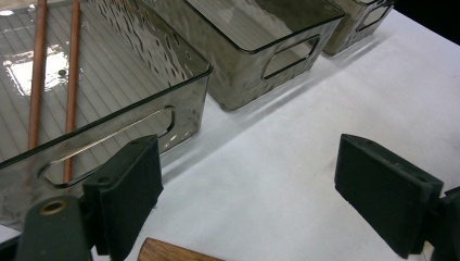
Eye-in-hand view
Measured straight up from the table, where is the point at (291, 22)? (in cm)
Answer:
3.3 cm
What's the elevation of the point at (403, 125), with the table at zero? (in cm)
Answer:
0.0 cm
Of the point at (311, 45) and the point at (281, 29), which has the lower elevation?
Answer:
the point at (281, 29)
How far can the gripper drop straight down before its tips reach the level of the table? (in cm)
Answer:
9.2 cm
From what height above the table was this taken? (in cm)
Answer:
18.7 cm
